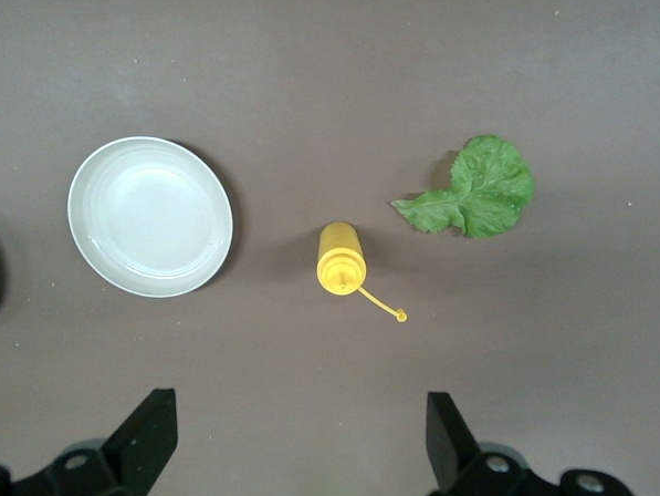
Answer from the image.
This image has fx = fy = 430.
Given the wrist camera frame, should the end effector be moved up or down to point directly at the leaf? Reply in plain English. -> For pointing at the leaf, the required shift in the wrist image is up.
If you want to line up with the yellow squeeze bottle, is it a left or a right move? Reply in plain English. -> The side of the gripper that the yellow squeeze bottle is on is the right.
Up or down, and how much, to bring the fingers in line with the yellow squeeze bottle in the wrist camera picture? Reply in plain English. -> On the wrist cam picture, the yellow squeeze bottle is away from where the fingers aim, vertically, by 0.9 cm up.
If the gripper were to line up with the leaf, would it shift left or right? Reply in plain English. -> To reach the leaf, the hand has to go right.
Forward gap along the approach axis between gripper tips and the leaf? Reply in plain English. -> The gripper's remaining advance to be level with the leaf is 36.6 cm.
